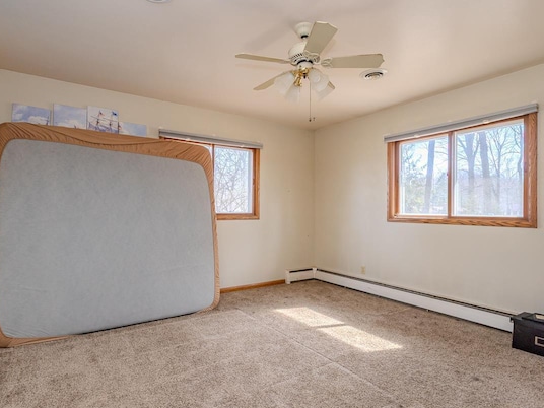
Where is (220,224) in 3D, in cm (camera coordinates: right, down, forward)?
(-72, 29, 436)

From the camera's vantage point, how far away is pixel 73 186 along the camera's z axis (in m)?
2.84

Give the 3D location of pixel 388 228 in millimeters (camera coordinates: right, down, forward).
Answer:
(1537, 334, 4338)

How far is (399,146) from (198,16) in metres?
3.11

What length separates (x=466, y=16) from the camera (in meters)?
2.30

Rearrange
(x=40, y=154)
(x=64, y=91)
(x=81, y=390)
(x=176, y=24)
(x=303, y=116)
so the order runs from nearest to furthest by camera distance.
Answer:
(x=81, y=390) → (x=176, y=24) → (x=40, y=154) → (x=64, y=91) → (x=303, y=116)

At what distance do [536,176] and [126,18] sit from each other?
374cm

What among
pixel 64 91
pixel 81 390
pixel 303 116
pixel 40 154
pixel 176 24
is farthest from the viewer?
pixel 303 116

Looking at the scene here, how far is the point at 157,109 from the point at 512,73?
3.79 meters

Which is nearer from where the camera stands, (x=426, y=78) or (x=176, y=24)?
(x=176, y=24)

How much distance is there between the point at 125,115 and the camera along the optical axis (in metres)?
3.63

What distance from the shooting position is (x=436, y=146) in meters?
3.95

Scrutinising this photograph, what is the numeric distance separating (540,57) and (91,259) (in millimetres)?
4410

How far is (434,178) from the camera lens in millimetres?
3966

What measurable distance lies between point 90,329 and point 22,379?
0.81 meters

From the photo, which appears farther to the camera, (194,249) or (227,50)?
(194,249)

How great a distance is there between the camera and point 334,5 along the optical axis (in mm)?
2137

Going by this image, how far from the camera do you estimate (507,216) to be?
3340mm

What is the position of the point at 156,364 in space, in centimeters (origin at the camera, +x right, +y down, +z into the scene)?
(-86, 119, 228)

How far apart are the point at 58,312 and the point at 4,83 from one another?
7.47ft

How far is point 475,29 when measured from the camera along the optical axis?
2468mm

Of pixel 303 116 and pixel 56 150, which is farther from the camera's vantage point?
pixel 303 116

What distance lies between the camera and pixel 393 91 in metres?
3.72
